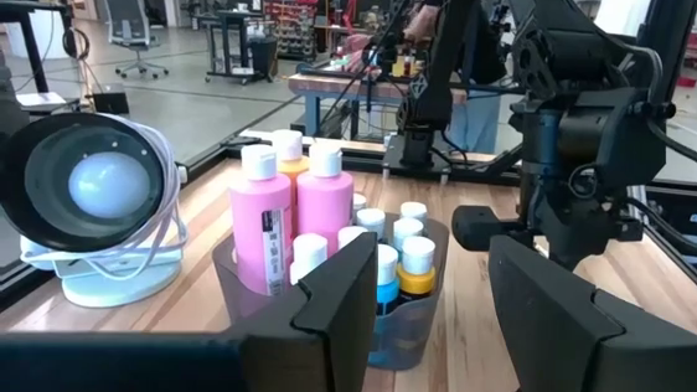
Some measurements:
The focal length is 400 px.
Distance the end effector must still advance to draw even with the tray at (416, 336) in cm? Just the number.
17.1

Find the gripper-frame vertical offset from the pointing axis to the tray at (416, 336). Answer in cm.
down by 17.0

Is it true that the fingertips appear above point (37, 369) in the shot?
yes

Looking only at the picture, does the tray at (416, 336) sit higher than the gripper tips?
no

